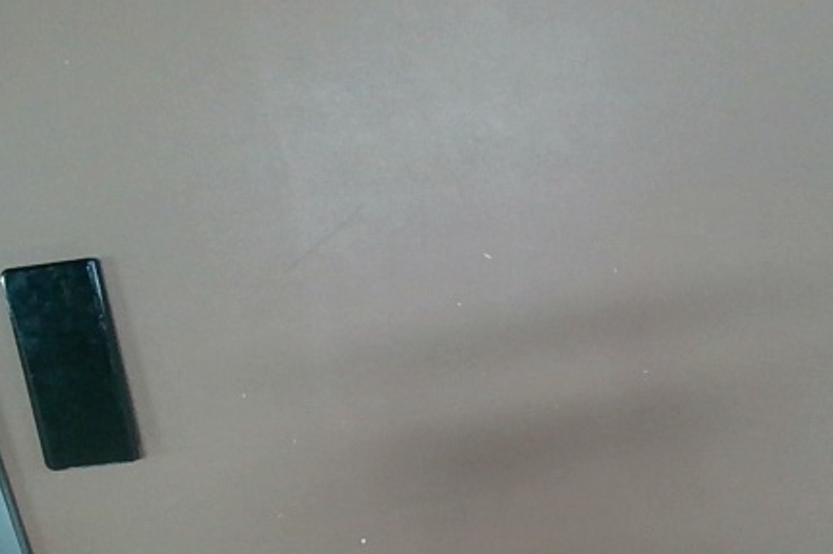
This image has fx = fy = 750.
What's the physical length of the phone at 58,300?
157 millimetres.
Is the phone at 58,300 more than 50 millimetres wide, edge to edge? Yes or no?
Yes.
